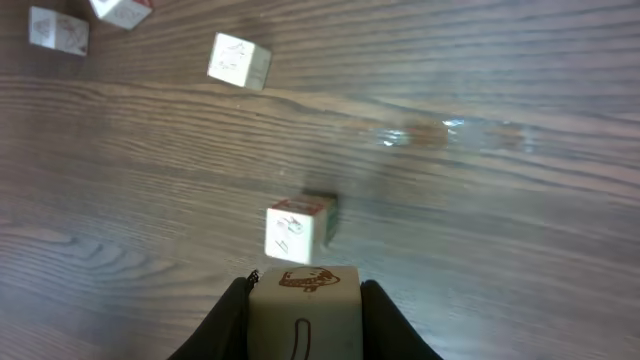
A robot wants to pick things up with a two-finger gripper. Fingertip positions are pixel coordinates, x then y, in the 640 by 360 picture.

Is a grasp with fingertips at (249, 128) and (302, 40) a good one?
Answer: No

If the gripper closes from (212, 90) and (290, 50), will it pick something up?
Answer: Yes

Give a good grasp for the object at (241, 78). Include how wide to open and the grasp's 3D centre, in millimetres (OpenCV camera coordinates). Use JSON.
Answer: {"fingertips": [[216, 30], [285, 95]], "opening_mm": 77, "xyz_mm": [-51, -89, 246]}

